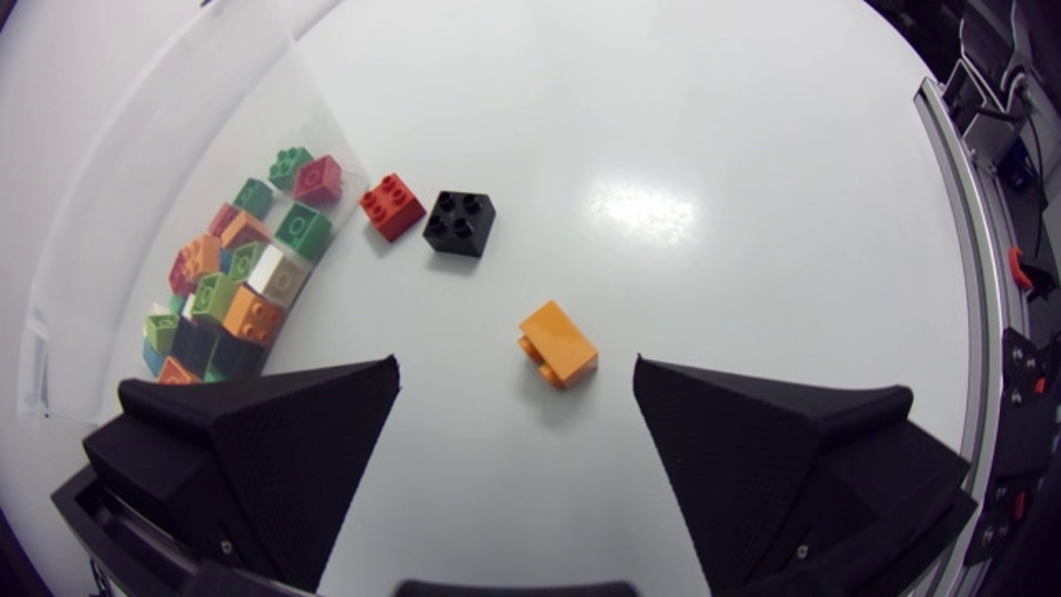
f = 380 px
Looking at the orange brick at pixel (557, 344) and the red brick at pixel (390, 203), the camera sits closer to the orange brick.
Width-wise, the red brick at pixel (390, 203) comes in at 3.2 centimeters.
